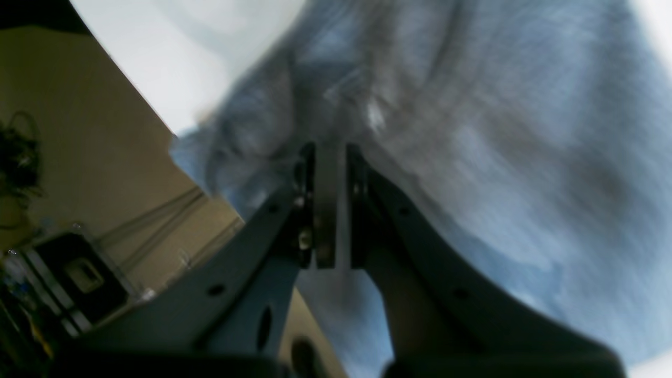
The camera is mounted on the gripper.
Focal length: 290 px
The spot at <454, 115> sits 14.3 cm from the camera.
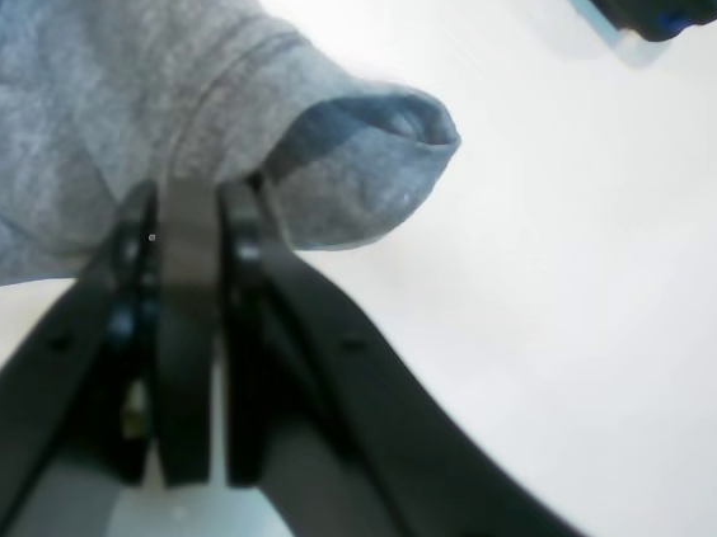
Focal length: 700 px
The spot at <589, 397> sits 26.9 cm from the camera.
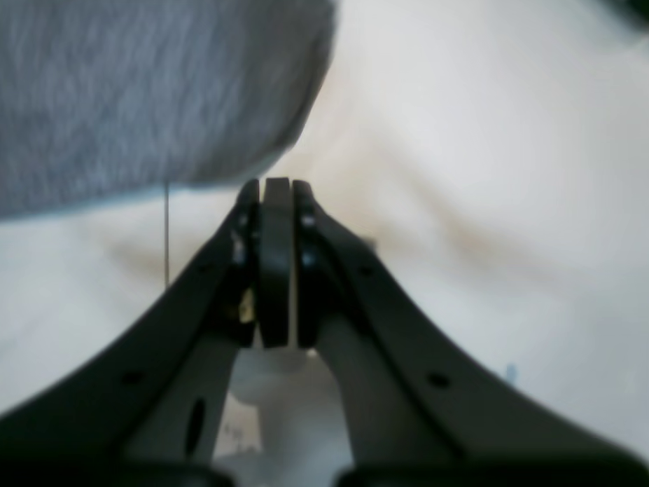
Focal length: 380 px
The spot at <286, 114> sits 14.0 cm from the camera.
